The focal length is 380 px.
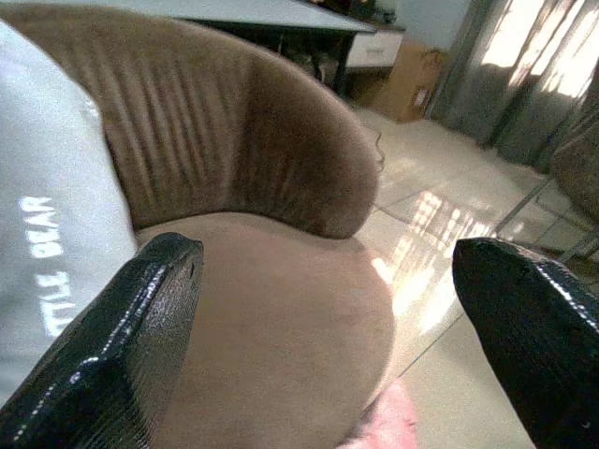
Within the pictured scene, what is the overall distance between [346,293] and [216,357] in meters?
0.28

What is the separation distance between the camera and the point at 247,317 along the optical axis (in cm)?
58.9

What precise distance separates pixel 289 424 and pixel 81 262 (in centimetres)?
33.3

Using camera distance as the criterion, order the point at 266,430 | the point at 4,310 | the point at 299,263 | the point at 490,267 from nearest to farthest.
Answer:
the point at 490,267, the point at 4,310, the point at 266,430, the point at 299,263

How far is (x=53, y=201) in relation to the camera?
1.253 feet

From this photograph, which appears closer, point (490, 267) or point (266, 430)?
point (490, 267)

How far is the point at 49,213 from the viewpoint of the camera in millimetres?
374

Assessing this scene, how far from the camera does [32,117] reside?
39.1 cm

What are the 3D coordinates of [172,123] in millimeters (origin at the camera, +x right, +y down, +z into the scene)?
(-234, -183, 693)

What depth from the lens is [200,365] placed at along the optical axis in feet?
1.68

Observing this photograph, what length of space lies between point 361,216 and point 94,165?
533 mm

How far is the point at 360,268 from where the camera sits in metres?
0.79

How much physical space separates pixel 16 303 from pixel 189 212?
0.46 m

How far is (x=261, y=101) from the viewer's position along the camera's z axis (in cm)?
76.3

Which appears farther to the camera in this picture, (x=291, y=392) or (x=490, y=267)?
(x=291, y=392)

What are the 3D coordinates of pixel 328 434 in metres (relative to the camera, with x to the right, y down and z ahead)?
(0.041, 0.302, 0.539)

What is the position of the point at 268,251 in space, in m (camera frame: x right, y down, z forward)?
(-0.063, 0.056, 0.746)

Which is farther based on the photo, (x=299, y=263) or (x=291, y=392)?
(x=299, y=263)

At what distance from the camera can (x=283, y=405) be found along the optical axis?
0.52 m

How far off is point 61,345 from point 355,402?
1.944 feet

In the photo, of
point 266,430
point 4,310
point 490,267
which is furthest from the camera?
point 266,430

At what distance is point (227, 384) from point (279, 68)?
23.57 inches

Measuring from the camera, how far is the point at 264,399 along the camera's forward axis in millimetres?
510
